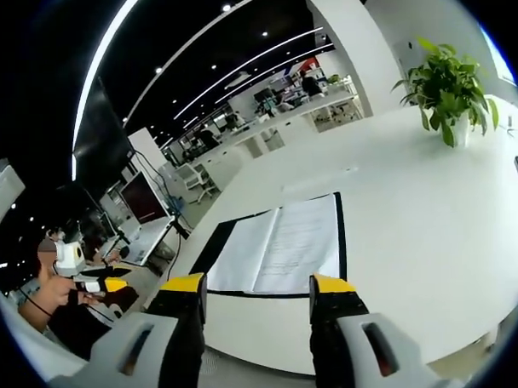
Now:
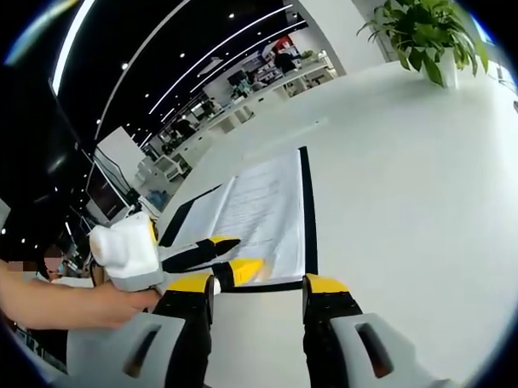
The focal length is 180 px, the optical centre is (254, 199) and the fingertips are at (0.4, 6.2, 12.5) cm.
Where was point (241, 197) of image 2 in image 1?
[289, 228]
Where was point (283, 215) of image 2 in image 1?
[325, 247]
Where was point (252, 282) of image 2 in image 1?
[300, 291]
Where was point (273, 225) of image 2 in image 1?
[317, 253]
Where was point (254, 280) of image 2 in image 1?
[302, 289]
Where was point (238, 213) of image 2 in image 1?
[288, 240]
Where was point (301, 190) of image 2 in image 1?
[337, 229]
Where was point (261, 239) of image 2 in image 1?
[308, 261]
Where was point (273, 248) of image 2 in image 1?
[319, 268]
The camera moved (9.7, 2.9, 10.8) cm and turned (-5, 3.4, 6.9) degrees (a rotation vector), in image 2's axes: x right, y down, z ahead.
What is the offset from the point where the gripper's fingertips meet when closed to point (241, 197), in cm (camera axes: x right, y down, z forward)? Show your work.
In image 1: (289, 228)
Lens distortion: small
Corrected for the turn = (289, 228) rotated by (5, -3.4, -6.9) degrees = (280, 208)
Disparity in x = 280 - 241 = 39 px
Pixels from centre = 280 - 254 = 26 px
Depth = (focal length * move right - pixels from centre * move ahead) / disparity = (180 * 9.7 - 26 * 10.8) / 39 = (1746 - 280.8) / 39 = 1465.2 / 39 = 37.6 cm
Right of the camera = (x - centre x) * depth / focal length = (241 - 254) * 37.6 / 180 = -2.7 cm
Down from the camera = (y - centre y) * depth / focal length = (197 - 199) * 37.6 / 180 = -0.4 cm
From the fingertips = (right, down, depth) - fingertips = (-2.7, -0.4, 37.6) - (0.4, 6.2, 12.5) = (-3.1, -6.6, 25.1) cm
Between the fingers? no
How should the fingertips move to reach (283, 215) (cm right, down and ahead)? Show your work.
In image 1: (325, 247)
Lens distortion: too large to triangulate
Depth by eye ~ 26.5 cm
Right of the camera = (x - centre x) * depth / focal length = (283 - 254) * 26.5 / 180 = 4.3 cm
Down from the camera = (y - centre y) * depth / focal length = (215 - 199) * 26.5 / 180 = 2.4 cm
From the fingertips = (right, down, depth) - fingertips = (4.3, 2.4, 26.5) - (0.4, 6.2, 12.5) = (3.9, -3.8, 14.0) cm
Between the fingers? no
